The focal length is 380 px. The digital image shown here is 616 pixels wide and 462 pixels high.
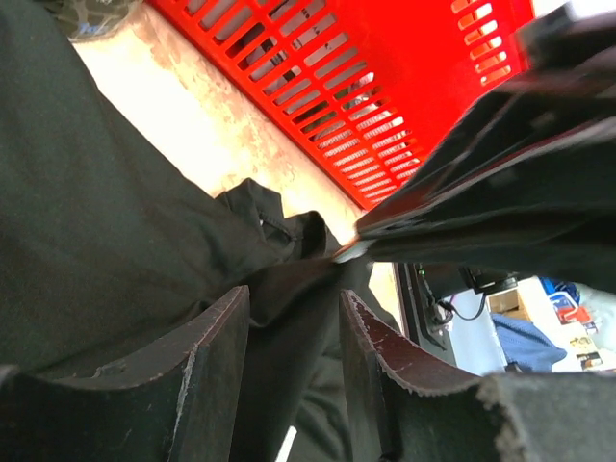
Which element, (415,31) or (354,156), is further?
(354,156)

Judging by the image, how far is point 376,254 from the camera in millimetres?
159

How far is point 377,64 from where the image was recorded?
1.068 ft

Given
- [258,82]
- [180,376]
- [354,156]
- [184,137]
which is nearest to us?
[180,376]

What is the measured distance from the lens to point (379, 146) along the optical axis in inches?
15.96

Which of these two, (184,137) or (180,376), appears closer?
(180,376)

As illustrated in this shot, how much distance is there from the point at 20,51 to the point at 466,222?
184 mm

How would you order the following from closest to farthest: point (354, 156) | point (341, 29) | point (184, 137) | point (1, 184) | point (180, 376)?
point (180, 376)
point (1, 184)
point (184, 137)
point (341, 29)
point (354, 156)

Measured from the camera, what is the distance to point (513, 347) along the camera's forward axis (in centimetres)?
119.4

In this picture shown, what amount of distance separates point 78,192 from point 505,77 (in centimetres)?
34.3

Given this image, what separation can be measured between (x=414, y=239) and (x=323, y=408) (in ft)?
0.512

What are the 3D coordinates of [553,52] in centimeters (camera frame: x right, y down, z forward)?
(7.7, -5.8, 11.9)

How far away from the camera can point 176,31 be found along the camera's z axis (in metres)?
0.303

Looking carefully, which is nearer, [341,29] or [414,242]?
[414,242]

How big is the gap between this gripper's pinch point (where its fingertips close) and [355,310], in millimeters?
39

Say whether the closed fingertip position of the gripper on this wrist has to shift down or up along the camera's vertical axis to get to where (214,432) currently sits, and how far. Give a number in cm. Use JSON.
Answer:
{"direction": "down", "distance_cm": 2.5}

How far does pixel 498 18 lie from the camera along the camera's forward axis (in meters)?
0.288

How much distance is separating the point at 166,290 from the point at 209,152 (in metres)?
0.137

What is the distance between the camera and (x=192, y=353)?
0.083 meters

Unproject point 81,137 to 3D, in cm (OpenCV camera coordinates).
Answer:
(-10.0, -4.2, 16.0)

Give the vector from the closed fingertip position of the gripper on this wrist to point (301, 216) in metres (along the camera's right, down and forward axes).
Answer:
(-0.003, -0.041, 0.194)

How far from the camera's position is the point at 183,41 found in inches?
12.02

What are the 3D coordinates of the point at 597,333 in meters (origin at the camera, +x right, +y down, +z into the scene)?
(1.795, 0.629, 2.350)

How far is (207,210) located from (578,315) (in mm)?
2926

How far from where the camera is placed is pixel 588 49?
0.349 ft

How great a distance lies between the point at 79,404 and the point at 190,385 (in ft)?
0.105

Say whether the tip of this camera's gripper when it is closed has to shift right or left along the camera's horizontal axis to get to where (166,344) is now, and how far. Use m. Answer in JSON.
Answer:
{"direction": "left", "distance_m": 0.027}
